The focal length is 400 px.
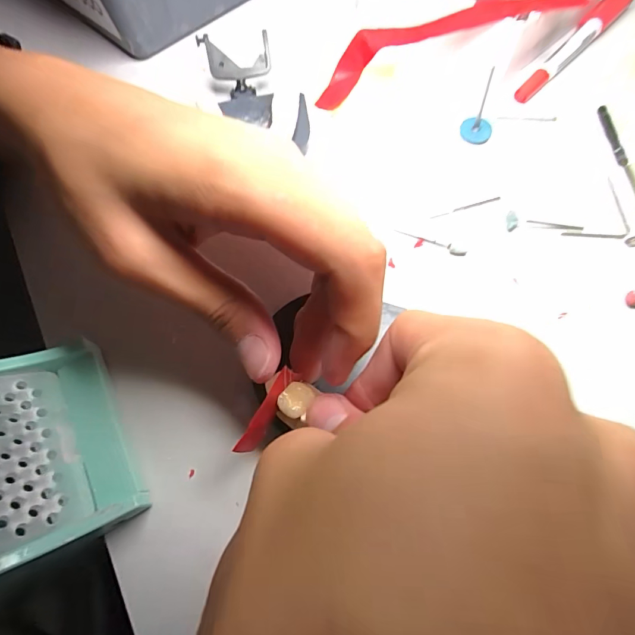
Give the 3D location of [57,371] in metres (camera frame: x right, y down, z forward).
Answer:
(-0.113, 0.023, 0.173)

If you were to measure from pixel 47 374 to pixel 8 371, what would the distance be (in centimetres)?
1.4

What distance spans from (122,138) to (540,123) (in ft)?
0.79

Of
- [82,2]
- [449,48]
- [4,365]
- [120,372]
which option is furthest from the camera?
[82,2]

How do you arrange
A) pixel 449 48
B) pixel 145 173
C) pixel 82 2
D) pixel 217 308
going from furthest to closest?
pixel 82 2 → pixel 449 48 → pixel 217 308 → pixel 145 173

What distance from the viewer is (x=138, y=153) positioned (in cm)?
11.8

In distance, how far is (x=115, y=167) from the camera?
4.75 inches

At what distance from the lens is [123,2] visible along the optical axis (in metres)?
0.23

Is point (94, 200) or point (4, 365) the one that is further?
point (4, 365)

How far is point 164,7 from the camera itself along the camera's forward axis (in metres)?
0.25

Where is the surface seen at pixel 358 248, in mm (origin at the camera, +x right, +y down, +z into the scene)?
(11, -19, 109)

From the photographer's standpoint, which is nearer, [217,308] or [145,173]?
[145,173]

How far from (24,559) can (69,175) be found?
124mm

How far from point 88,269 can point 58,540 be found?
131mm

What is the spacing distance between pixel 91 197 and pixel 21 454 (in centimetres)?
9.8

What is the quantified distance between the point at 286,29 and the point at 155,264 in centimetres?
34.0

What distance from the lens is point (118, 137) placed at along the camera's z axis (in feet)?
0.40

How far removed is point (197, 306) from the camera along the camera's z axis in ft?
0.45

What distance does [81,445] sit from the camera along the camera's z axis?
6.40 inches

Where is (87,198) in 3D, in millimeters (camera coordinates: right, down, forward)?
(-74, -38, 125)

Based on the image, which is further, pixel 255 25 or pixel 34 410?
pixel 255 25

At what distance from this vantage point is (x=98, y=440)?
0.537ft

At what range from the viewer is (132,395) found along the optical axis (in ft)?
0.59
